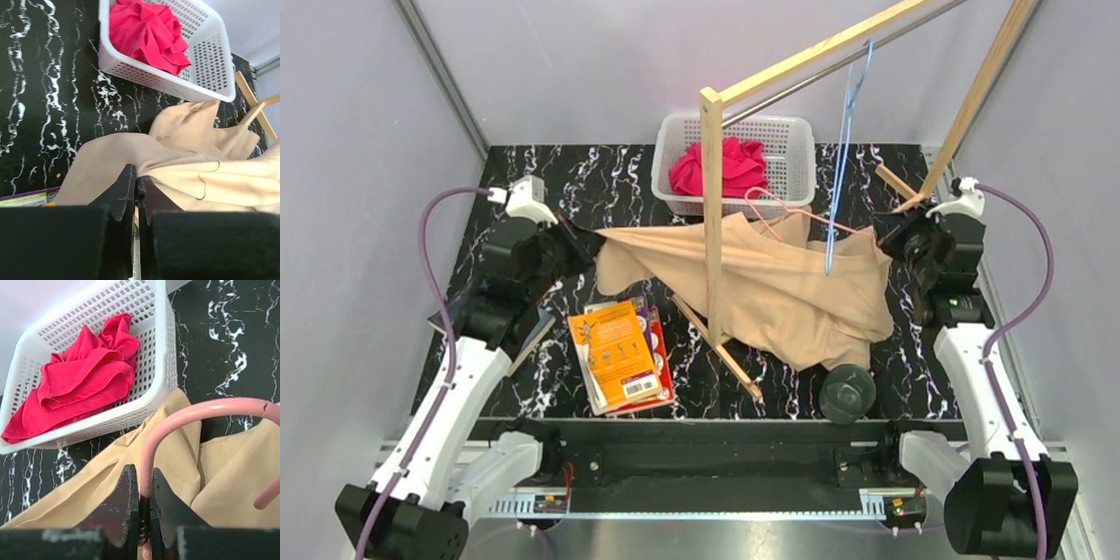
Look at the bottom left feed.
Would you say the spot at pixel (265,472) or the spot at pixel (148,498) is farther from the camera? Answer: spot at pixel (265,472)
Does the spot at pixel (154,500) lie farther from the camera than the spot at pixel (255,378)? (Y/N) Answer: N
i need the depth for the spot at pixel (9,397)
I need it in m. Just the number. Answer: 0.578
